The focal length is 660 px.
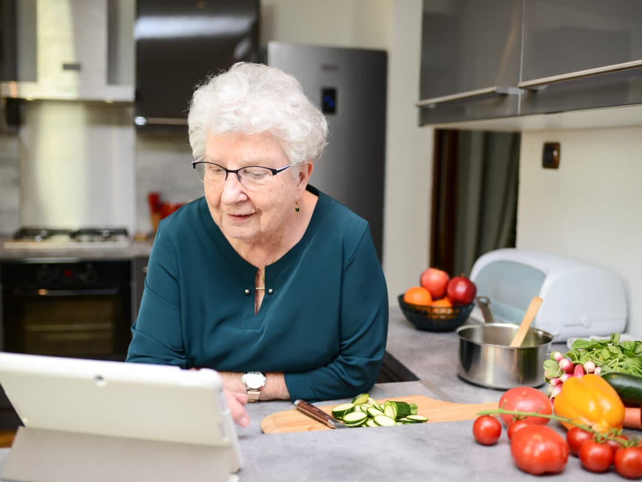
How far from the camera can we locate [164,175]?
382 cm

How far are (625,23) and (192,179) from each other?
2953 millimetres

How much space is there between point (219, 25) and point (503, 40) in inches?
83.5

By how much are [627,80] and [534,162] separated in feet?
3.76

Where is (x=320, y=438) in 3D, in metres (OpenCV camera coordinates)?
(0.00, 0.32, 1.05)

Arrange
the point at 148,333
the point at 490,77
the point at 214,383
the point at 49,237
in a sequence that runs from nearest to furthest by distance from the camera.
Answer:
the point at 214,383
the point at 148,333
the point at 490,77
the point at 49,237

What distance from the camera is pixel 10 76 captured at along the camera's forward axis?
3.32m

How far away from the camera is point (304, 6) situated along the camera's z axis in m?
3.90

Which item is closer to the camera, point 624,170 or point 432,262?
point 624,170

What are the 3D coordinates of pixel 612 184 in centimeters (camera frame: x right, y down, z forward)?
(86, -17, 192)

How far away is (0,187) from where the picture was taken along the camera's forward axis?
3.67m

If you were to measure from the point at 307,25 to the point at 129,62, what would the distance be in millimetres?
1062

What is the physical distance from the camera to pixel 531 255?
2007 millimetres

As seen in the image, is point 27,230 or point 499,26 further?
point 27,230

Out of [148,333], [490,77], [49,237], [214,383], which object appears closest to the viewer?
[214,383]

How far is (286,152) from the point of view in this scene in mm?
1337

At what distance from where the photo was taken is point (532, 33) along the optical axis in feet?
4.97

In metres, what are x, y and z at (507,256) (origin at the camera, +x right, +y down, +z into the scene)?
(0.59, 0.05, 2.09)

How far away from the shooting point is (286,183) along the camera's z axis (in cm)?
135

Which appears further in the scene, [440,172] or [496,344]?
[440,172]

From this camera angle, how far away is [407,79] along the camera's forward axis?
355 cm

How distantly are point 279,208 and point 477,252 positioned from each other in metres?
2.59

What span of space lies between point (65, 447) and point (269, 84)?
2.61ft
